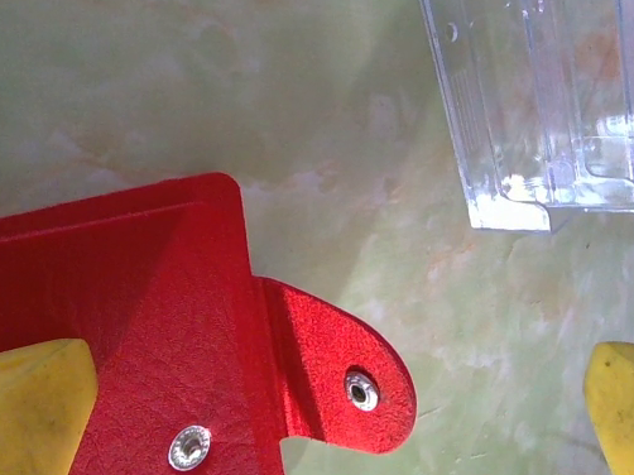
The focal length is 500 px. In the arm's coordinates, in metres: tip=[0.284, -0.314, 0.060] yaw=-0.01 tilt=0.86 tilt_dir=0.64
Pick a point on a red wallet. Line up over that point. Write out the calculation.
Red wallet: pixel (219, 348)
Where the gripper would land: (246, 300)
Error right in the picture ≈ -0.009 m
Error up in the picture ≈ -0.009 m
Picture right, in the arm's axes = (cos(yaw), sin(yaw)) = (cos(-0.01), sin(-0.01)) = (1.000, -0.010)
Picture up, in the arm's axes = (-sin(yaw), cos(yaw)) = (0.010, 1.000)
Move = error right × picture right + error up × picture up = -0.009 × (1.000, -0.010) + (-0.009) × (0.010, 1.000) = (-0.009, -0.009) m
Target = tip + move = (0.284, -0.314) + (-0.009, -0.009) = (0.275, -0.323) m
Length of the move = √((-0.009)² + (-0.009)²) = 0.013 m
Lined up to begin with (within 0.02 m)? 0.013 < 0.02, so yes
